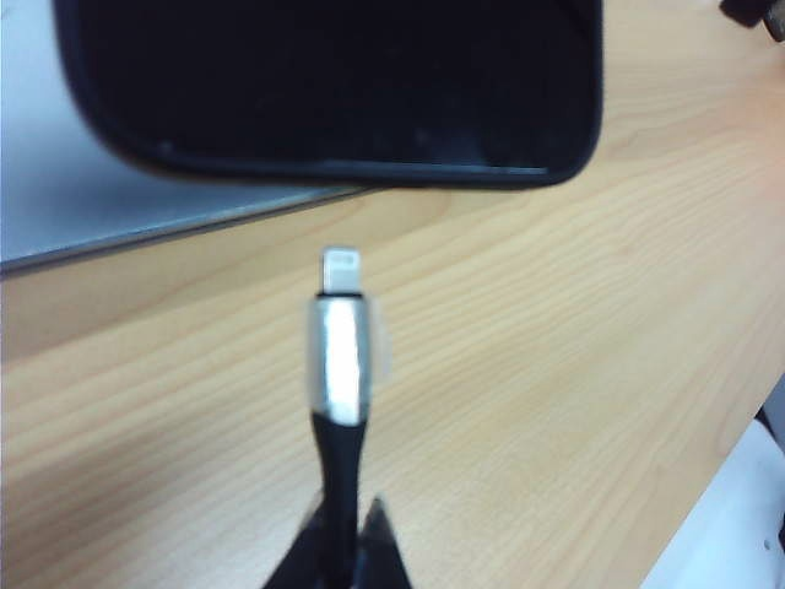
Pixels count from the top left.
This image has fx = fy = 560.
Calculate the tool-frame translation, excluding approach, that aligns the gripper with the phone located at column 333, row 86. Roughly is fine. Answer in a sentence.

It's 1 mm to the right and 68 mm up.

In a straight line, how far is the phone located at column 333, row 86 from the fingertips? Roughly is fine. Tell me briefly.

approx 69 mm

